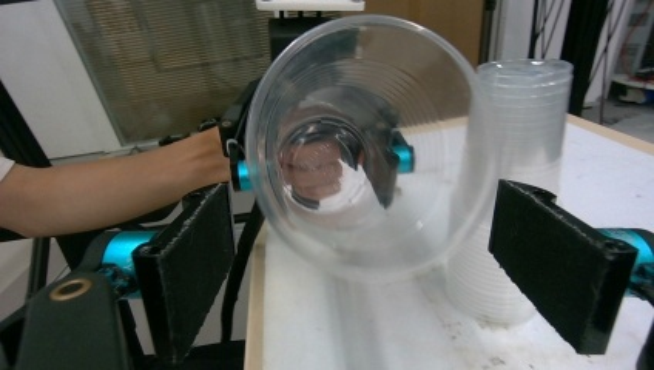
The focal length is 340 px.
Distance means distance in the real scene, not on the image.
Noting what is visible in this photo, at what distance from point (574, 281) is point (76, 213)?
17.71 inches

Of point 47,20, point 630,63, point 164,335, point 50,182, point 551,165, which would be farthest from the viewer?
point 630,63

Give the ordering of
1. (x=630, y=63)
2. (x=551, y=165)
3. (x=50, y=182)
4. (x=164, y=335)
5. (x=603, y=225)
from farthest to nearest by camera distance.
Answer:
(x=630, y=63), (x=50, y=182), (x=603, y=225), (x=551, y=165), (x=164, y=335)

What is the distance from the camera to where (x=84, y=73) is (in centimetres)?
232.7

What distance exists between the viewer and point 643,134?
2.031m

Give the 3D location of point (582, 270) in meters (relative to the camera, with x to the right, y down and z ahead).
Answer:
(0.049, 0.017, 0.064)

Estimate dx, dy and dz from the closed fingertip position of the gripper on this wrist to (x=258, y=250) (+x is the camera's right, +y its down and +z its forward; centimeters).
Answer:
(-8.3, 6.5, 25.2)

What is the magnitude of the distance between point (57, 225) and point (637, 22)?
3.297m

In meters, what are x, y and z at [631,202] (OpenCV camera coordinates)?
(0.323, 0.019, 0.353)

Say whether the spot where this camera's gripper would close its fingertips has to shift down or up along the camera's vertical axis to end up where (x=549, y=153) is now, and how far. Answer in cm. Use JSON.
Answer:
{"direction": "up", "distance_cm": 2.5}

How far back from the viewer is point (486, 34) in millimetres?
1933

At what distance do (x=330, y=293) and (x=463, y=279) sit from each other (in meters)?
0.114

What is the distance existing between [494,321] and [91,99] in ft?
9.567

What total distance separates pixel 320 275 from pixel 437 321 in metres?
0.113

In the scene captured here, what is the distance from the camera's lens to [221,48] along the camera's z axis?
2.445 m

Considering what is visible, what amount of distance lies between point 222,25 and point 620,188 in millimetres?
2540

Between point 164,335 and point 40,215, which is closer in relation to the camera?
point 164,335

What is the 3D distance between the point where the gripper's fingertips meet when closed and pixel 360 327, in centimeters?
18.6

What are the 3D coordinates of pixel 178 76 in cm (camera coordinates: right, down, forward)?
(-109.7, -80.3, 247.0)

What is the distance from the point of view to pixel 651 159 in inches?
16.52

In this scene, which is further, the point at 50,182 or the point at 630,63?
the point at 630,63

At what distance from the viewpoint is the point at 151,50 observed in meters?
2.357

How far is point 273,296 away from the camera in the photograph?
0.305m

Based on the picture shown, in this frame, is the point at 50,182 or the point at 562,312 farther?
the point at 50,182

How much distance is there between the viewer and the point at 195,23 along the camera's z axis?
7.665 ft

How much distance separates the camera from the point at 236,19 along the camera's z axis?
2381 mm

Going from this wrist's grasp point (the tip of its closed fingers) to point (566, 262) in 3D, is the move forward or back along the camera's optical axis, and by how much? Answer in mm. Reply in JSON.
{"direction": "back", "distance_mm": 44}
